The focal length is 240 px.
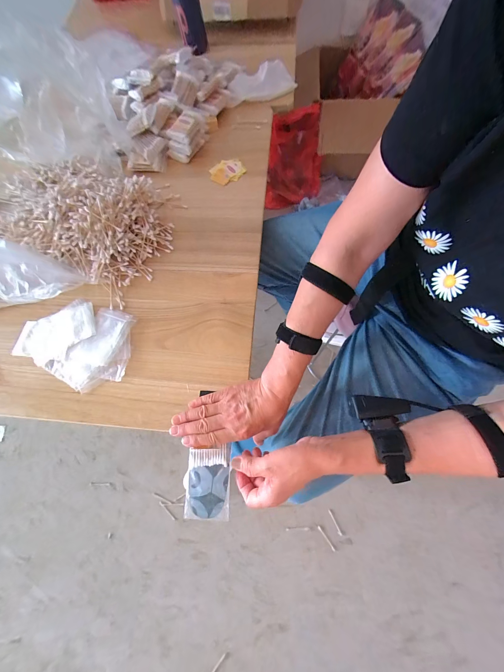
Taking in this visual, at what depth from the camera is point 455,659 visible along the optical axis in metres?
0.626

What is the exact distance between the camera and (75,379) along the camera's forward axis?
16.53 inches

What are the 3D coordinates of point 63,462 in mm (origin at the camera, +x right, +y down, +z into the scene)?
(-662, 446, 851)

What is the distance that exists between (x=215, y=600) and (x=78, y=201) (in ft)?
3.544

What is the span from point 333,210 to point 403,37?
90.4 centimetres

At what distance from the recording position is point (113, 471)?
2.730 feet

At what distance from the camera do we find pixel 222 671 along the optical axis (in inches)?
25.53

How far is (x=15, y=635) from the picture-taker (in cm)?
69.8

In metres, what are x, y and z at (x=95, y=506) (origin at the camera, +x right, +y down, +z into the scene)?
(-0.519, 0.565, 0.800)

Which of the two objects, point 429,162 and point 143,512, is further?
point 143,512

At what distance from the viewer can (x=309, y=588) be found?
27.38 inches

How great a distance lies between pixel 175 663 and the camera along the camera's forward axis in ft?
2.162

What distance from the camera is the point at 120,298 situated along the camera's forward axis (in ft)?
1.527

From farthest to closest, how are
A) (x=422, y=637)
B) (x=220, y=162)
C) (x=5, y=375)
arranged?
(x=422, y=637) → (x=220, y=162) → (x=5, y=375)

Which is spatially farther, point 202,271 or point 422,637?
point 422,637

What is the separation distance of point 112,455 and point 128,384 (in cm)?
61.8

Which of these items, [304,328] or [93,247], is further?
[93,247]

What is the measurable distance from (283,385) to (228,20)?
1.048 m

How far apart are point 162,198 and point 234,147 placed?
8.78 inches

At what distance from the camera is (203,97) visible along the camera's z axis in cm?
56.8

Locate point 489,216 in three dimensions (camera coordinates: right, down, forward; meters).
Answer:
(0.187, -0.094, 0.190)

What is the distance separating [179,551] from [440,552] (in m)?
0.765

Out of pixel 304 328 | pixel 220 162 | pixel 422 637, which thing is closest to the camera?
pixel 304 328
